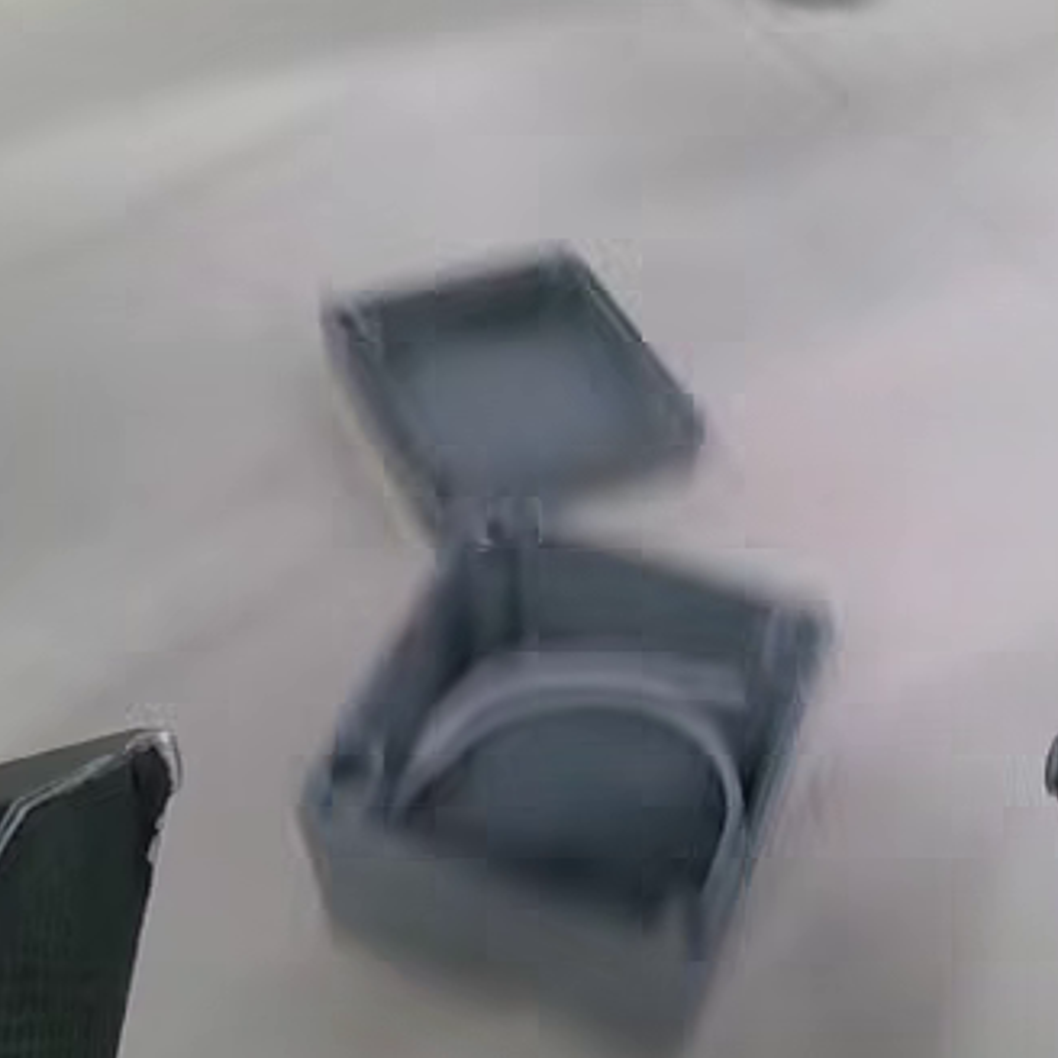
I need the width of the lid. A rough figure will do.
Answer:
~71 millimeters
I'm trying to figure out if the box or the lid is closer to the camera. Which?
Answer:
The box
